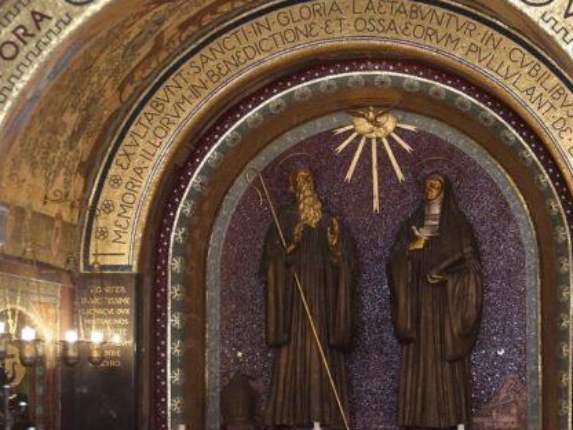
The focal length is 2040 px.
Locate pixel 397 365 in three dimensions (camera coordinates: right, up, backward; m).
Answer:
(1.07, -1.46, -19.73)

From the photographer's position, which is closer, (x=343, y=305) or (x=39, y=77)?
(x=39, y=77)

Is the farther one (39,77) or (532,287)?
(532,287)

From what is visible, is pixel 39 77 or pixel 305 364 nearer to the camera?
pixel 39 77

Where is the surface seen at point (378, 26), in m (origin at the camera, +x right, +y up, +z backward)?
(0.84, 1.72, -18.70)

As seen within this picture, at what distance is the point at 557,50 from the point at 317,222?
14.4 ft

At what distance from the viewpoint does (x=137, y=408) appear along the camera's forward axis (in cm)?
1877

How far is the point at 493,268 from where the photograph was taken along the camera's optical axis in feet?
64.0

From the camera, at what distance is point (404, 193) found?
19821 millimetres

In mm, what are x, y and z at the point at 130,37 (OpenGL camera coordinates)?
(-1375, 1557, -17981)

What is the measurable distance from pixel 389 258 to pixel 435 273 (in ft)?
1.95

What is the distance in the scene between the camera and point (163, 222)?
19.4 m

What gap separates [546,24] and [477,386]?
477cm

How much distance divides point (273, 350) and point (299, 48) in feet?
9.76

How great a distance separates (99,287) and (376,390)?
9.54 ft

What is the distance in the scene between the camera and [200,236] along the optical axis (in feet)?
64.3

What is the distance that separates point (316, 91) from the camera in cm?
1922

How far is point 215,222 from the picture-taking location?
65.0 feet

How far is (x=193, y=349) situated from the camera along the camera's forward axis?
19.5m

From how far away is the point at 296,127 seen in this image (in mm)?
19751

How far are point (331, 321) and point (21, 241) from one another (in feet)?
11.0
